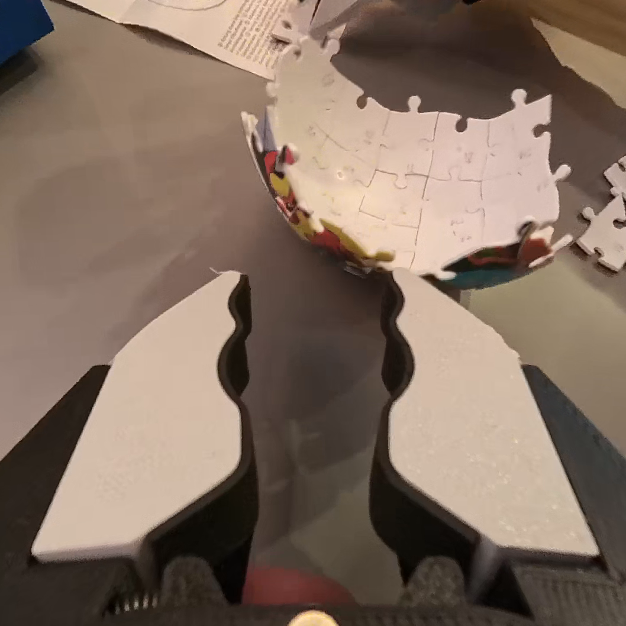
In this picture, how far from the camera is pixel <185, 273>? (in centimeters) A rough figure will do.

Depth: 19 centimeters.

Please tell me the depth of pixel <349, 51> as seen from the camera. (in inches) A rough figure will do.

Pixel <349, 51> sits about 10 inches away.

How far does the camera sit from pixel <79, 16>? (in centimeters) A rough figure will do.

It's roughly 24 centimeters from the lens.

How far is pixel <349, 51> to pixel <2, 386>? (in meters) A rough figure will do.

~0.23 meters

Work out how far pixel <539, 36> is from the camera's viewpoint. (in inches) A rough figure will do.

The depth is 11 inches.

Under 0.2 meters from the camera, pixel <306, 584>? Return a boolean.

True

